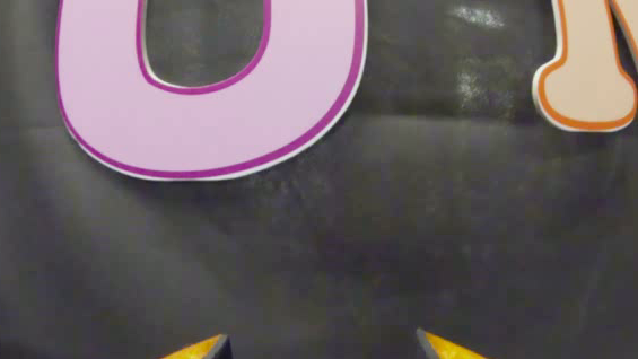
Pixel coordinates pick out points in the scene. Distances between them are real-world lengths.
The distance from point (282, 255) to point (464, 334) is 16 cm.
The depth of point (359, 28) is 22 cm.
Point (269, 77) is at a depth of 23 cm.
In this image, the depth of point (112, 218) is roughly 27 cm.
The range from the camera to point (464, 334) is 25 cm.
